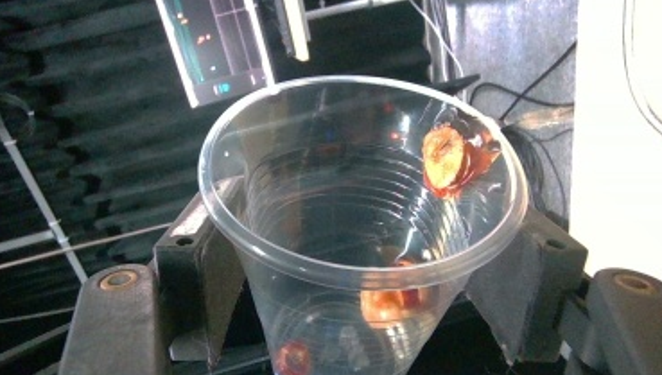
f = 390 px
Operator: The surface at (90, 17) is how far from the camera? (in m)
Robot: 1.73 m
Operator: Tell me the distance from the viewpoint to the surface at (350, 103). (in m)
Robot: 0.11 m
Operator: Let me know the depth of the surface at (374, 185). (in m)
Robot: 0.13 m
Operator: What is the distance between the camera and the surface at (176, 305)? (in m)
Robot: 0.08 m
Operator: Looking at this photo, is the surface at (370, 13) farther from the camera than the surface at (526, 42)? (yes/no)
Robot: yes
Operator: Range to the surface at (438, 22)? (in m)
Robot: 1.86 m
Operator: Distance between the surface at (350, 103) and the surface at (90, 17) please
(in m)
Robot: 2.10 m
